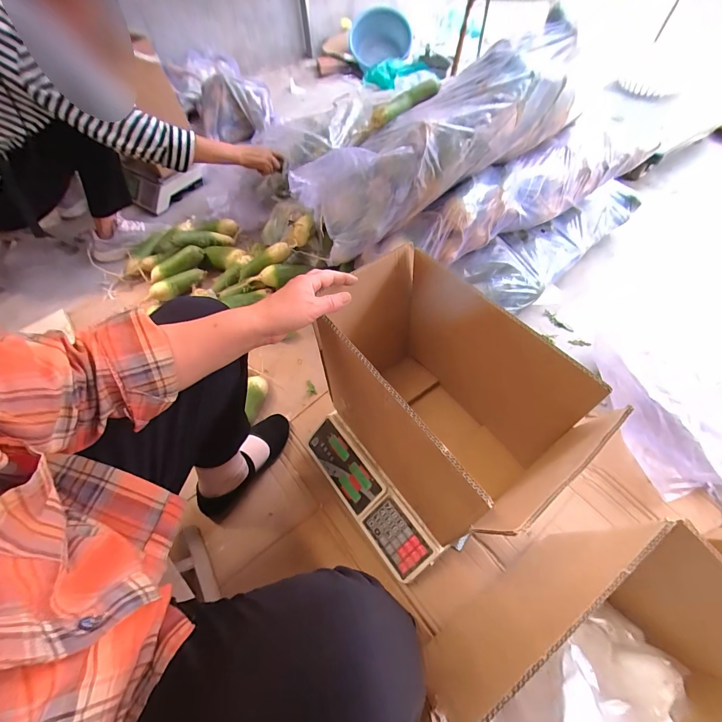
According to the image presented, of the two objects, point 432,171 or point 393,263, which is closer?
point 393,263

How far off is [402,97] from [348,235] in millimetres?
534

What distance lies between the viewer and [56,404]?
297 mm

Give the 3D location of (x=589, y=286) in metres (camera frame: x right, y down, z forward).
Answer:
(0.704, -0.229, 1.079)

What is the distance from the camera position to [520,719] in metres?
0.399

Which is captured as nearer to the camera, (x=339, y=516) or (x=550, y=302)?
(x=339, y=516)

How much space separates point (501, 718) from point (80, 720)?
0.436 metres

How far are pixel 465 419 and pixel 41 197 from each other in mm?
1352

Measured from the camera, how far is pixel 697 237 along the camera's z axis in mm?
1352

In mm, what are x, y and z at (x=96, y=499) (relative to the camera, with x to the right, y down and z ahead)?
(-293, 153, 388)

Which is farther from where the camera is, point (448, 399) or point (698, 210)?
point (698, 210)

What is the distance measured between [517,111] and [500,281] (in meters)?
0.379

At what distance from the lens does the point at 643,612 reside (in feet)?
1.591

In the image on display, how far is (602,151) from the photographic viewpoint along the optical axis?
0.919 m

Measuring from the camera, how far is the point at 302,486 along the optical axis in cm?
74.3

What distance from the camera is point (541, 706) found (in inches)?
15.69

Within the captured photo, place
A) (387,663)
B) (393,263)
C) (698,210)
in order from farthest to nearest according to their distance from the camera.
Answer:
(698,210), (393,263), (387,663)

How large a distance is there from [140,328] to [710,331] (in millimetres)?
1388

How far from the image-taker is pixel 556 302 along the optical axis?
100.9 cm

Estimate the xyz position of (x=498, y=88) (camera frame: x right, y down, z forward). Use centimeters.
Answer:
(32.7, -65.1, 83.7)

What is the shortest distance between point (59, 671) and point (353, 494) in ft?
1.665

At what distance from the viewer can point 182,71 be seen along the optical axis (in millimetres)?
1831

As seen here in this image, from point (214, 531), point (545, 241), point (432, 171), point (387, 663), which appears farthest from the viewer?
point (545, 241)
